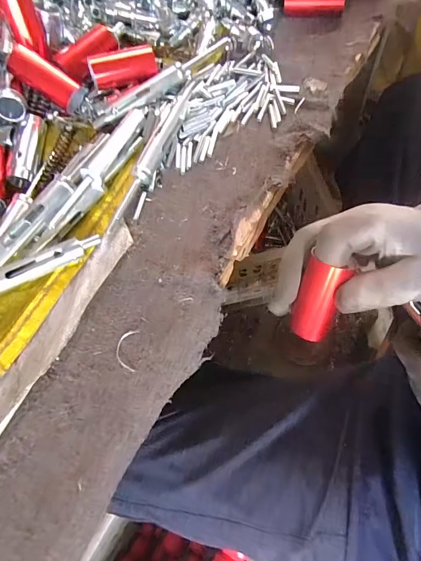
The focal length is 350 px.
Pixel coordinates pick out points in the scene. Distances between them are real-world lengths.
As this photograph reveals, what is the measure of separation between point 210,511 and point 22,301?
0.820 feet

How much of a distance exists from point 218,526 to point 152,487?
0.234ft

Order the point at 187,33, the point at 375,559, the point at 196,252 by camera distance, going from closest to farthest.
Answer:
1. the point at 196,252
2. the point at 375,559
3. the point at 187,33

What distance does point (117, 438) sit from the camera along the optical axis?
0.24m

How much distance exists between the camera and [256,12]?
35.7 cm

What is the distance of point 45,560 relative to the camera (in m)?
0.23

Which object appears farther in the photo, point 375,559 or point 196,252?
point 375,559

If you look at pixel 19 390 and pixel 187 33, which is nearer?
pixel 19 390

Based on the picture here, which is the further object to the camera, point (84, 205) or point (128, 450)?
point (84, 205)

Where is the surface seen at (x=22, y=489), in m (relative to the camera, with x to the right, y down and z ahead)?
(-0.123, 0.137, 0.240)

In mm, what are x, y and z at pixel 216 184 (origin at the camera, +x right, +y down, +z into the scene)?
(6, -86, 302)

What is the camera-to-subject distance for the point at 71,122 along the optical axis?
339 mm

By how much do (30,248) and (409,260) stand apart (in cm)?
28.3

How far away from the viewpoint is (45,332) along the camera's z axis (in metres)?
0.27

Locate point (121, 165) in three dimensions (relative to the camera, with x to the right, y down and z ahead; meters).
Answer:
(-0.081, -0.105, 0.312)

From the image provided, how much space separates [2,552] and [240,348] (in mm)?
620

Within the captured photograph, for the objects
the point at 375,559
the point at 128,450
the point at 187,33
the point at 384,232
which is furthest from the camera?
the point at 187,33

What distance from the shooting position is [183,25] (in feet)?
1.18

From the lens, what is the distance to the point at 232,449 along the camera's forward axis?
1.130 ft

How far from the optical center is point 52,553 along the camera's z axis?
0.23 m

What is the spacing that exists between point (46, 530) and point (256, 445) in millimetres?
189

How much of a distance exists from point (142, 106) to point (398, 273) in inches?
10.73

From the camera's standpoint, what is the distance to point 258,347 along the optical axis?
81.2 cm
